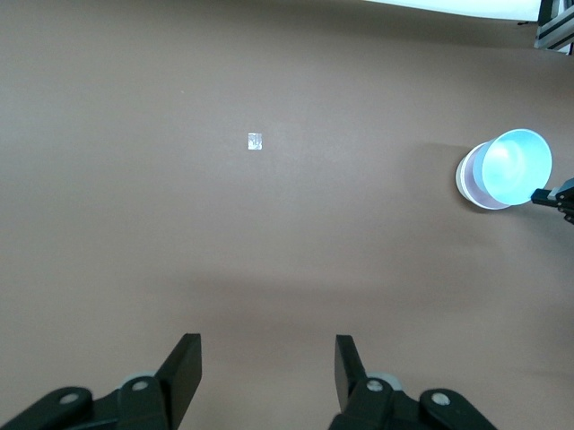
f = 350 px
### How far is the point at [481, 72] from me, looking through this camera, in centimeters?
62.7 cm

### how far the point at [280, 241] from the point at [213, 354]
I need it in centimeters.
25.3 cm

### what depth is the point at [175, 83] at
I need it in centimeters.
63.0 cm

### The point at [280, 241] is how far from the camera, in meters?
0.649 m

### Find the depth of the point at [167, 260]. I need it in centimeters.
65.2 cm

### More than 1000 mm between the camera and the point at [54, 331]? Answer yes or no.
No

